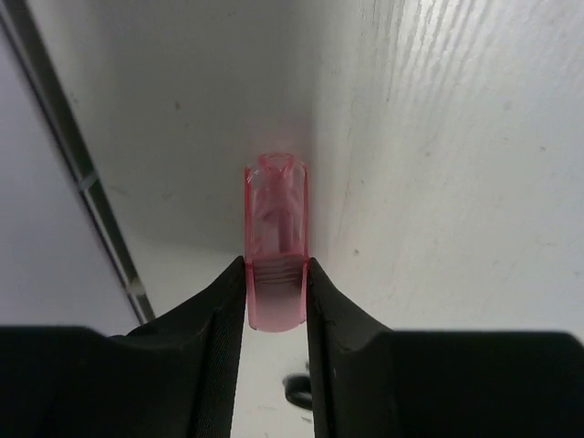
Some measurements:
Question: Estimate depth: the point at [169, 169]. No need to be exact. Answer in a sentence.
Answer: In camera coordinates, the point at [169, 169] has a depth of 13 cm.

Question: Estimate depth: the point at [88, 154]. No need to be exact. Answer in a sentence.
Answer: In camera coordinates, the point at [88, 154] has a depth of 13 cm.

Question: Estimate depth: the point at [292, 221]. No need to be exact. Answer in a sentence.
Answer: In camera coordinates, the point at [292, 221] has a depth of 13 cm.

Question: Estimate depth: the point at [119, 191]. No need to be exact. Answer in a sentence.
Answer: In camera coordinates, the point at [119, 191] has a depth of 14 cm.

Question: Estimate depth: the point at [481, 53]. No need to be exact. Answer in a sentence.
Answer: In camera coordinates, the point at [481, 53] has a depth of 10 cm.

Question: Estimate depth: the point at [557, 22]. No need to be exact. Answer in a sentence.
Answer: In camera coordinates, the point at [557, 22] has a depth of 9 cm.

